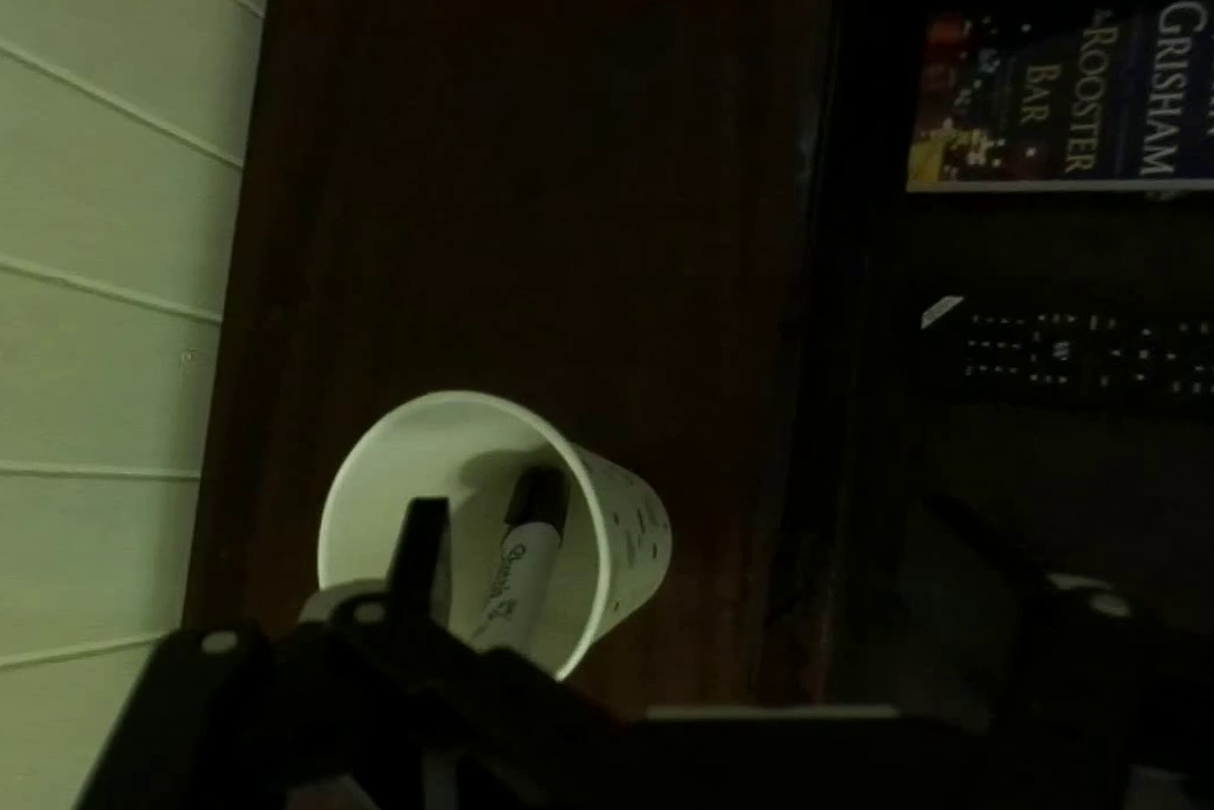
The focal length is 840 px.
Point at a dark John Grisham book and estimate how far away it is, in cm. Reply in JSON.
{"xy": [1083, 99], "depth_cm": 46.6}
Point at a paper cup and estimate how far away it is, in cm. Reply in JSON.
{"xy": [450, 450], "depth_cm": 27.8}
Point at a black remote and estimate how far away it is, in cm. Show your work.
Pixel: (1083, 360)
Endpoints: (1084, 410), (1092, 309)
Size in the image = √((1092 - 1084)² + (410 - 309)²) = 101 px
Actual size ≈ 5.5 cm
Depth = focal length × actual size / size in the image = 840 × 5.5 / 101 = 45.7 cm
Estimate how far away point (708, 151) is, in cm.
32.9
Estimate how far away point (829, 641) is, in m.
0.516
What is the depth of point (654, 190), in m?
0.339
